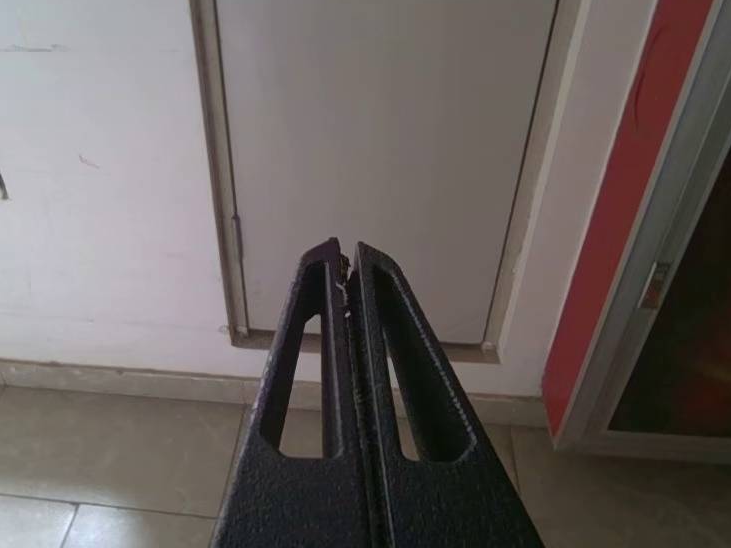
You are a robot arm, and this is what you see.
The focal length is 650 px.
straight-line distance point <649, 499> to point <537, 309> (feet)	1.5
camera range gap point <50, 519> over point <89, 68> (feet)	0.8
further back: point <8, 104> or point <105, 542>	point <105, 542>
point <537, 309> depth (feet)	4.2
